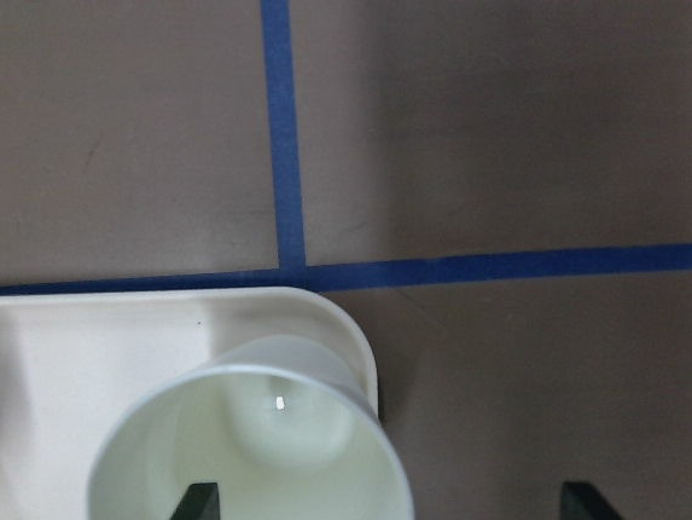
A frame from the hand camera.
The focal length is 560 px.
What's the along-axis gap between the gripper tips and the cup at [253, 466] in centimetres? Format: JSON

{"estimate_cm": 5.4}

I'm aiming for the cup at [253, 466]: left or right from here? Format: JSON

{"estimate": "left"}

